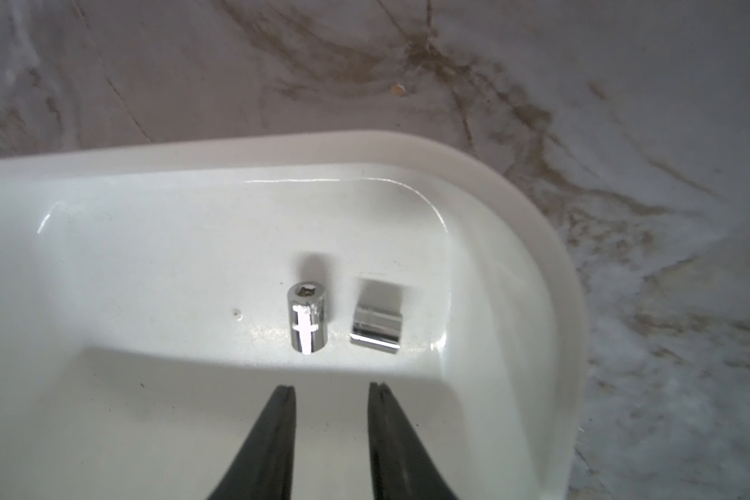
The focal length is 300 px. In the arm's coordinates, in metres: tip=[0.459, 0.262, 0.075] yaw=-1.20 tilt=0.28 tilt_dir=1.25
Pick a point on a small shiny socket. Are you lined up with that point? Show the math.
Small shiny socket: at (308, 324)
Spot straight below the gripper: (359, 309)
Gap right in the picture ≈ -0.025 m
Gap up in the picture ≈ -0.009 m
Picture right, in the arm's axes = (cos(yaw), sin(yaw)) = (cos(-1.20), sin(-1.20)) = (0.362, -0.932)
Picture up, in the arm's axes = (-sin(yaw), cos(yaw)) = (0.932, 0.362)
Move = gap right × picture right + gap up × picture up = -0.025 × (0.362, -0.932) + (-0.009) × (0.932, 0.362) = (-0.017, 0.020) m
Target = tip + move = (0.459, 0.262) + (-0.017, 0.020) = (0.442, 0.282) m
Length of the move = √((-0.017)² + 0.020²) = 0.026 m
Lined up (within 0.02 m)? 0.026 ≥ 0.02, so no
